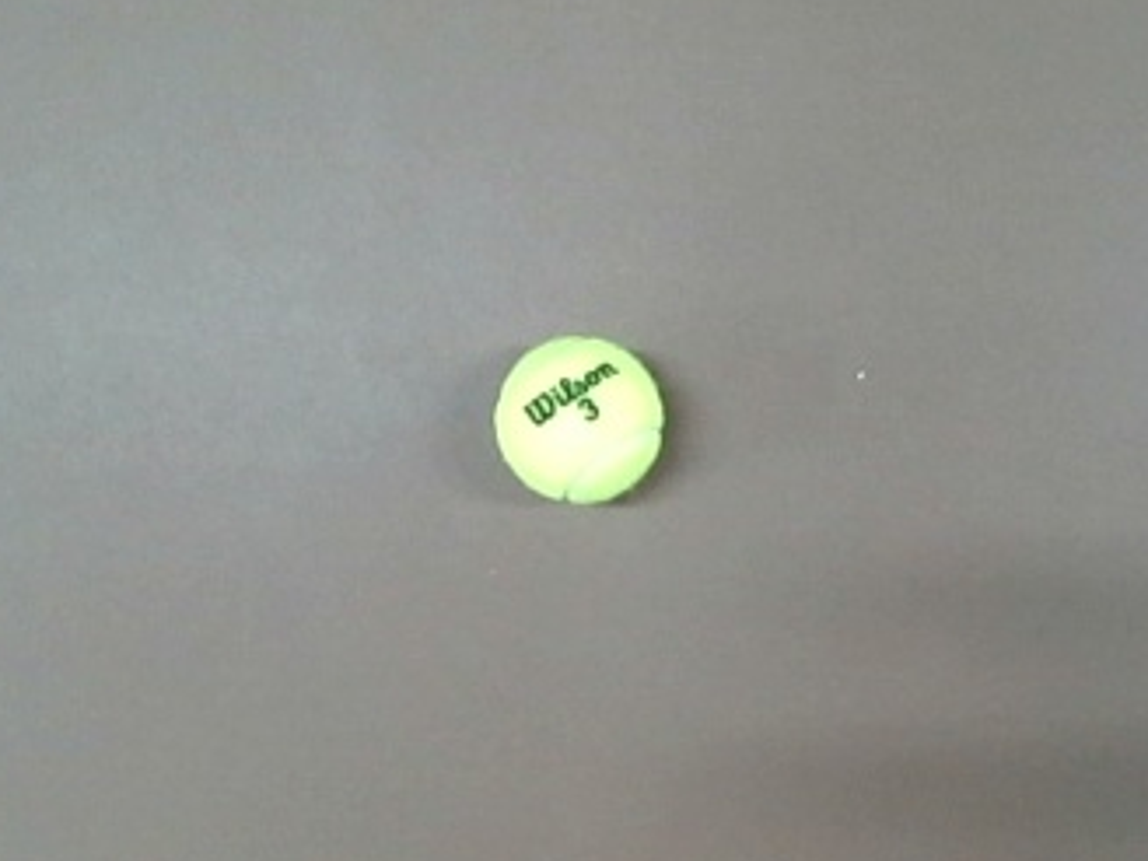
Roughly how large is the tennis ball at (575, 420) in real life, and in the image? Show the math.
Real size ≈ 6.8 cm
Edges: (495, 420), (663, 420)
Size in the image = 663 - 495 = 168 px
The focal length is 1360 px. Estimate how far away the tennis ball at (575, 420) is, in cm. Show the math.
Distance = focal length · real size / size in the image = 1360 · 6.8 / 168 = 55.0 cm
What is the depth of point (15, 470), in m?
0.601
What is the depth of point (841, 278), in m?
0.593
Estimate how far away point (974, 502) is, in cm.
60.5
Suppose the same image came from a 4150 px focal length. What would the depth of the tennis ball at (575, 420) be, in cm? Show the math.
Distance = focal length · real size / size in the image = 4150 · 6.8 / 168 = 168.0 cm
